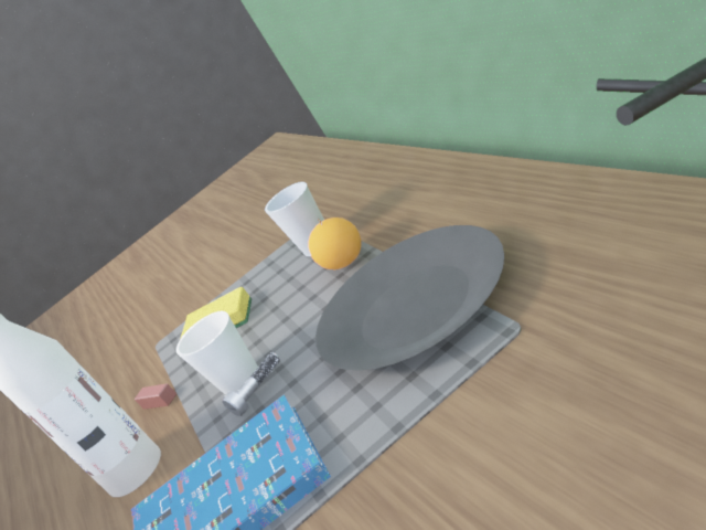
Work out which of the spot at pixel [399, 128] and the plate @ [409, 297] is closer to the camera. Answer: the plate @ [409, 297]
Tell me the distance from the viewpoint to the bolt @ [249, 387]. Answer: approximately 86.8 cm
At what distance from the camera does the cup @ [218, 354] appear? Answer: approximately 87.5 cm
